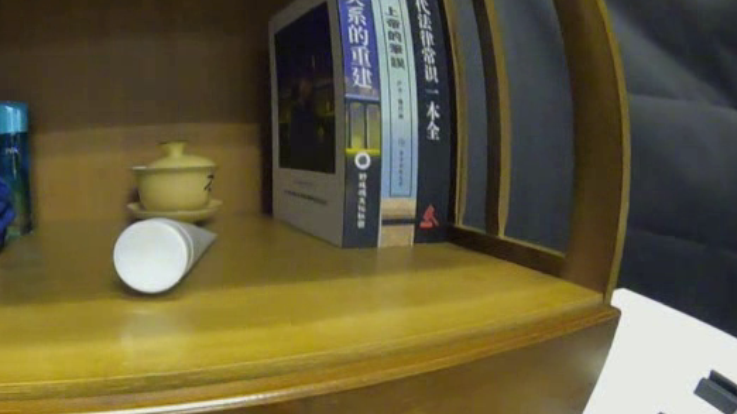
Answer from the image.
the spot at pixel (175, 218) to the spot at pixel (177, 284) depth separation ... 152 millimeters
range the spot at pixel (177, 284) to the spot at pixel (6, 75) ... 358 millimeters
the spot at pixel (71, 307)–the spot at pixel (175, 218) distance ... 209 millimeters
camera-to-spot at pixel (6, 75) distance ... 352 millimeters
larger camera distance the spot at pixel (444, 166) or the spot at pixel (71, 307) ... The spot at pixel (444, 166)
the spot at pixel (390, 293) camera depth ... 235 millimeters
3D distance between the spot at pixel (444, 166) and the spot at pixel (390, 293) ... 179 millimeters
